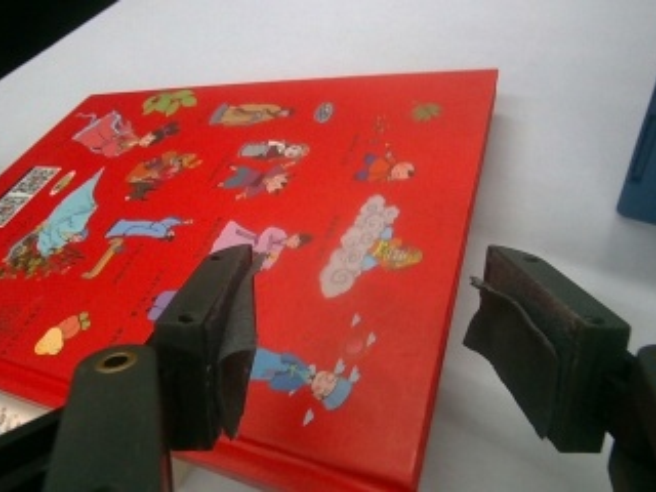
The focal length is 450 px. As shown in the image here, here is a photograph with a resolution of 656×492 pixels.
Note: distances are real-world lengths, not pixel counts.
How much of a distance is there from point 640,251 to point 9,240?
24.5 centimetres

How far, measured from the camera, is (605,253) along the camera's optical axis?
14.4cm

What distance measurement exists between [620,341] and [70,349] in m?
0.142

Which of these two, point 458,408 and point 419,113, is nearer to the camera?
point 458,408

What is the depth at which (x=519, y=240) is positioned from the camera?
156 mm

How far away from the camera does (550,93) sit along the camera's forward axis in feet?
0.658

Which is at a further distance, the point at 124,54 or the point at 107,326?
the point at 124,54

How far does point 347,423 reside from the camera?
0.090 meters

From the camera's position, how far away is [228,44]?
32.8 cm

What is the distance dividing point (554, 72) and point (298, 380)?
19.3cm

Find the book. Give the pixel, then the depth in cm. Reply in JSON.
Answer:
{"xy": [232, 206], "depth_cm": 17.2}

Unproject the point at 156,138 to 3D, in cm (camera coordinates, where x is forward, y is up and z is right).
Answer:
(22.2, 5.4, -8.6)

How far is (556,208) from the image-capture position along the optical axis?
0.160 m

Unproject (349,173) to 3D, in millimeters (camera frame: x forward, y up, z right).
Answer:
(168, 27, 8)

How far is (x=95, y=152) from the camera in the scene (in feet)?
0.747

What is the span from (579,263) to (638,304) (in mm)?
20

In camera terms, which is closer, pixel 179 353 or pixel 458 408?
pixel 179 353

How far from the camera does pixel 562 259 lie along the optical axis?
0.482ft
